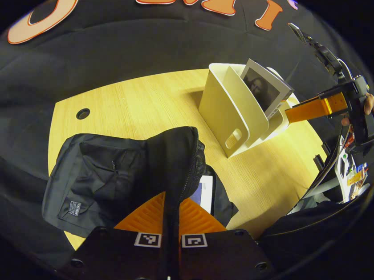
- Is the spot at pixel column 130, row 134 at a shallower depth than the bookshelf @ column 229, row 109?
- no
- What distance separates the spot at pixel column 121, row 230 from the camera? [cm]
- It's 6.3 centimetres away.
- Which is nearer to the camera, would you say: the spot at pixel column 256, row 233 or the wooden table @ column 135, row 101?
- The spot at pixel column 256, row 233, by the look of it.
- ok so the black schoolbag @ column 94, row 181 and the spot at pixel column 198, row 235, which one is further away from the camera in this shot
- Farther: the black schoolbag @ column 94, row 181
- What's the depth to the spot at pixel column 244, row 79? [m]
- Looks like 0.371 metres.
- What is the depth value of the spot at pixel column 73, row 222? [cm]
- Approximately 19.9 centimetres.
